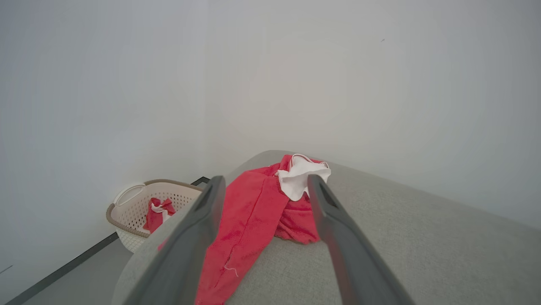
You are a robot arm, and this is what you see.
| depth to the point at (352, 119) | 662 millimetres |
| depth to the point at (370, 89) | 611 millimetres |
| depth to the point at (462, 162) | 601 millimetres |
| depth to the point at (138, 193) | 671 millimetres |
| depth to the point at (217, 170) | 947 millimetres |
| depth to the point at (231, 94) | 779 millimetres |
